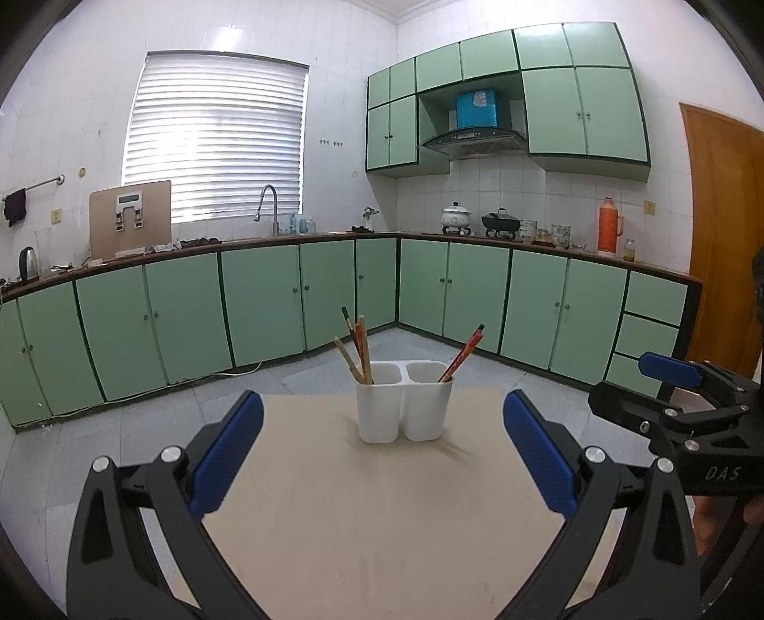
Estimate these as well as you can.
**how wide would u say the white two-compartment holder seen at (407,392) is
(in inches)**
Around 5.5 inches, I'd say.

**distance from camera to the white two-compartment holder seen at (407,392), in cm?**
Around 42.4 centimetres.

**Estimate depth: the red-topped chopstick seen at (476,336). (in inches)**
Close to 14.7 inches.

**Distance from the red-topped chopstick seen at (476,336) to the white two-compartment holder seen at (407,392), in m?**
Straight line: 0.133 metres.

